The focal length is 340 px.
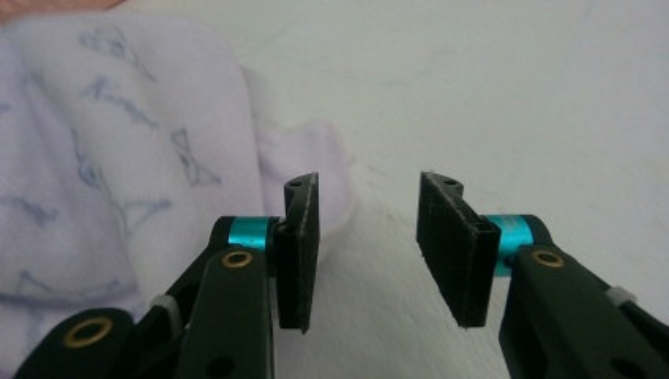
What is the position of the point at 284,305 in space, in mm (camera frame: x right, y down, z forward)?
(-11, 26, 77)

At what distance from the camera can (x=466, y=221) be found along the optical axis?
0.078 meters

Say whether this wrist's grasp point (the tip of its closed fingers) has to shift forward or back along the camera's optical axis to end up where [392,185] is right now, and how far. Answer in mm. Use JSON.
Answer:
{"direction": "forward", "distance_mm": 59}

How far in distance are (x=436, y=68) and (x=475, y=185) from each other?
9.5cm

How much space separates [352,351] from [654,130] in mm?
185

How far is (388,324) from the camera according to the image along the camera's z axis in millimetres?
132

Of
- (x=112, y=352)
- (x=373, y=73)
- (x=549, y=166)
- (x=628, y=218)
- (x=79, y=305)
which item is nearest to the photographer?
(x=112, y=352)

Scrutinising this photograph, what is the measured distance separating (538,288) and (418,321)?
7.7 centimetres

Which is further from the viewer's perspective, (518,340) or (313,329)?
(313,329)

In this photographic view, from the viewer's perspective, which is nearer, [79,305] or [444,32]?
[79,305]

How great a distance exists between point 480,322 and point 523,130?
136 millimetres

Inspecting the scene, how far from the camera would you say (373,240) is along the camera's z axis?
6.08 inches

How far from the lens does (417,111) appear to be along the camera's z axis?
20.0cm

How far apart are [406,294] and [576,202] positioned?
8.9 centimetres

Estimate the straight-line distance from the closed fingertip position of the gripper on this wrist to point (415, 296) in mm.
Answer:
49

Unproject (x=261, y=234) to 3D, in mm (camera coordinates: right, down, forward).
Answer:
(-17, 10, 80)

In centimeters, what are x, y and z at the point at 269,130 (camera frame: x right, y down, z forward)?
(-3.9, -3.6, 20.7)

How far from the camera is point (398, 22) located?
0.261 meters

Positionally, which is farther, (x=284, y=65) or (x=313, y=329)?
(x=284, y=65)

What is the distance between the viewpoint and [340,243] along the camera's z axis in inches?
6.12

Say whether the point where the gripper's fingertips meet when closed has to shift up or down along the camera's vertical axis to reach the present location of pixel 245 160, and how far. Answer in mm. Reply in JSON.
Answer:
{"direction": "up", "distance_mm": 23}

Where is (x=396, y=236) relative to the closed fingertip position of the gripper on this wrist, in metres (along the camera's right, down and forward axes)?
(0.020, 0.012, 0.042)

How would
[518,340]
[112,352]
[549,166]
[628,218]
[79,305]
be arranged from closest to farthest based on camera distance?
[112,352] < [518,340] < [79,305] < [628,218] < [549,166]

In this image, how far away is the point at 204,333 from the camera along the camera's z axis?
52 millimetres

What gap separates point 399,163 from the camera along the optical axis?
179 mm

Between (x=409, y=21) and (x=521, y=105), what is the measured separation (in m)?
0.117

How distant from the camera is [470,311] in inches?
3.14
